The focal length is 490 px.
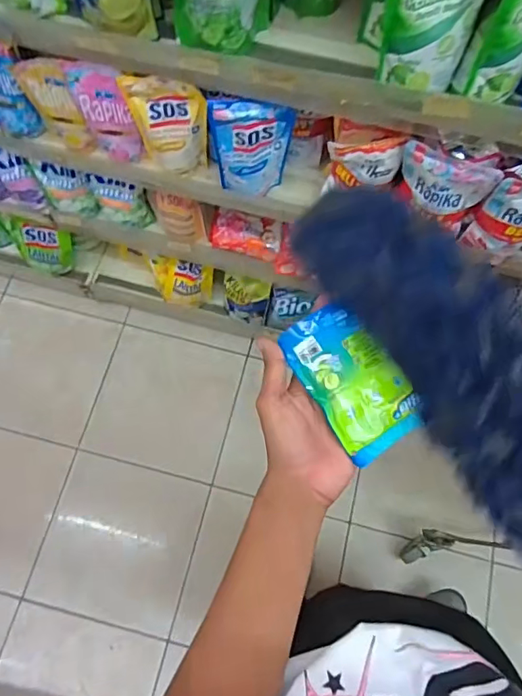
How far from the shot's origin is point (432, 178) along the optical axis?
702 millimetres

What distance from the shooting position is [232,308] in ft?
4.606

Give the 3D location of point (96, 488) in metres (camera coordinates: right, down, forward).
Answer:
(-0.487, 0.417, 1.446)

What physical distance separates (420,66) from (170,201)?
57.7 cm

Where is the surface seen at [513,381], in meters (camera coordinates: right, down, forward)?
(0.179, 0.024, 0.347)

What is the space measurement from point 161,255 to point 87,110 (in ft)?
1.817

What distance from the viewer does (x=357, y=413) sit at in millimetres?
397

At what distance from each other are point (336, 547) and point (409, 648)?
3.553 feet

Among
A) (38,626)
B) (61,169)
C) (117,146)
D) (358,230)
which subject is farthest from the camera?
(38,626)

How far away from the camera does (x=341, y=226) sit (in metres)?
0.381

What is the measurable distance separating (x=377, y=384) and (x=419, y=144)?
0.444m

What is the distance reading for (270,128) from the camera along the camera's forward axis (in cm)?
73.5

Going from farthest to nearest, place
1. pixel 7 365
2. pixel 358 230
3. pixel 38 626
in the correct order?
pixel 7 365, pixel 38 626, pixel 358 230

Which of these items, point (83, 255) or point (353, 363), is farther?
point (83, 255)

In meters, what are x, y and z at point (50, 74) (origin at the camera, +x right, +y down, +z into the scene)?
(-0.322, -0.418, 0.747)

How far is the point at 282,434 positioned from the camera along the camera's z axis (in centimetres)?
38.2

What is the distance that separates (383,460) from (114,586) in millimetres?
844

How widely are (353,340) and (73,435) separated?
1281 mm

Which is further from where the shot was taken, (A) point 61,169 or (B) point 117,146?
(A) point 61,169

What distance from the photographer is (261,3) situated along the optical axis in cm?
61.0

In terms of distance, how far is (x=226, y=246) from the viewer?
1.111 m

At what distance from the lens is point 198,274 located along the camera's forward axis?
4.293ft
